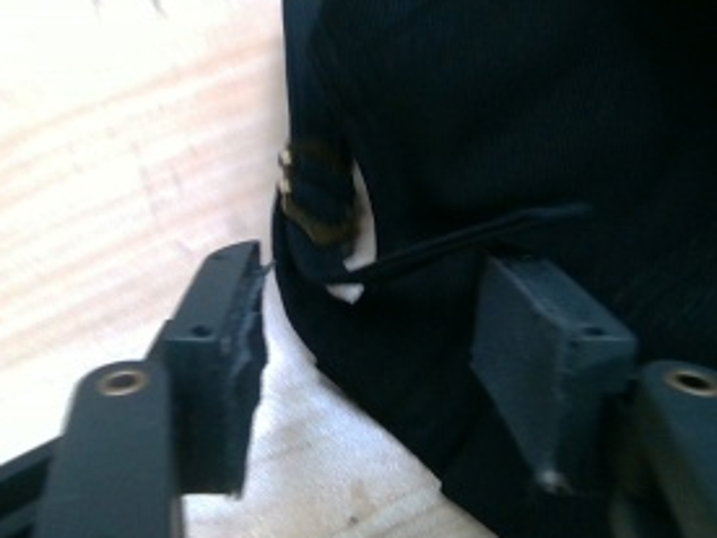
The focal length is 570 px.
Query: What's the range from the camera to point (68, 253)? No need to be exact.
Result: 15 centimetres.
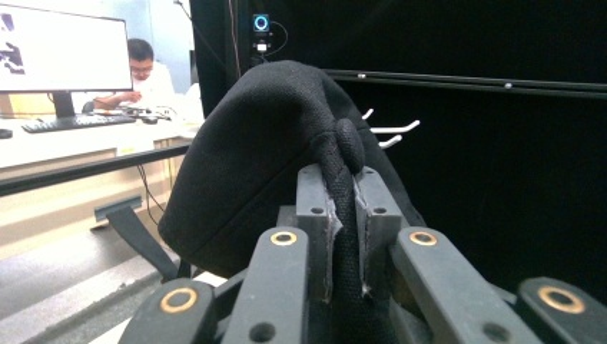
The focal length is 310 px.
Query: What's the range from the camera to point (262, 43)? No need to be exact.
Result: 139 centimetres.
